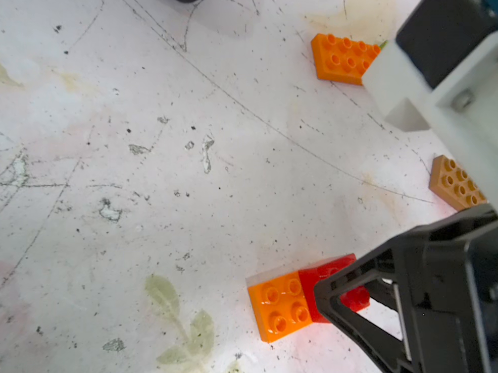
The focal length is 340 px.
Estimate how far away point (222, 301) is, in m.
0.198
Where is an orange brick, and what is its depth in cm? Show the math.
Pixel: (342, 58)
Opposite edges: (337, 81), (347, 38)
Span in the image = sqrt((347 - 337)^2 + (81 - 38)^2) = 44 px
Actual span ≈ 3.5 cm
Depth = focal length * actual span / span in the image = 340 * 3.5 / 44 = 27.0 cm
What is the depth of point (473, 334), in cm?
9.7
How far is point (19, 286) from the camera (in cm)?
15.8
